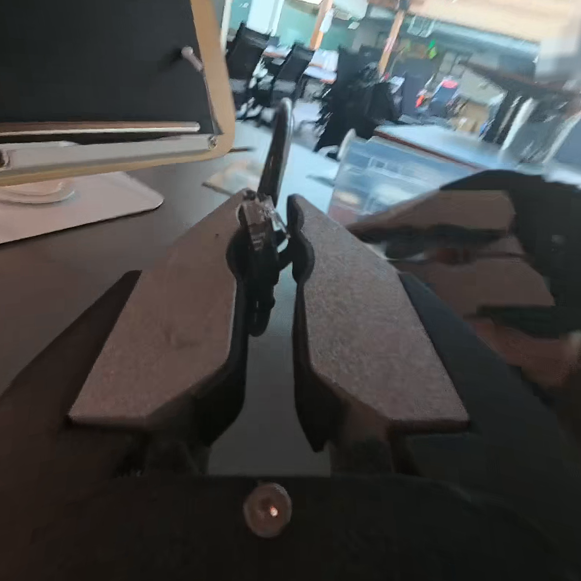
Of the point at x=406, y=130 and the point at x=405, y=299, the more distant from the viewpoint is the point at x=406, y=130.
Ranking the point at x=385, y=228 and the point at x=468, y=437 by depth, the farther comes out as the point at x=385, y=228.
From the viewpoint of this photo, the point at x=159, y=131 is 31.6 cm away.
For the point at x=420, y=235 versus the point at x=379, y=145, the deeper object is the point at x=379, y=145.
